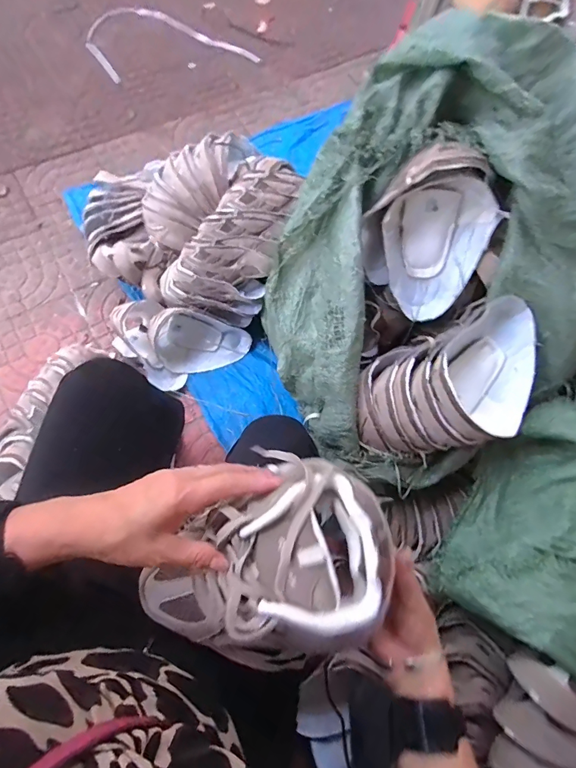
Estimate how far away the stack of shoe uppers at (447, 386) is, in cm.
63.4
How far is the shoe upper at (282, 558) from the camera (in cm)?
32.3
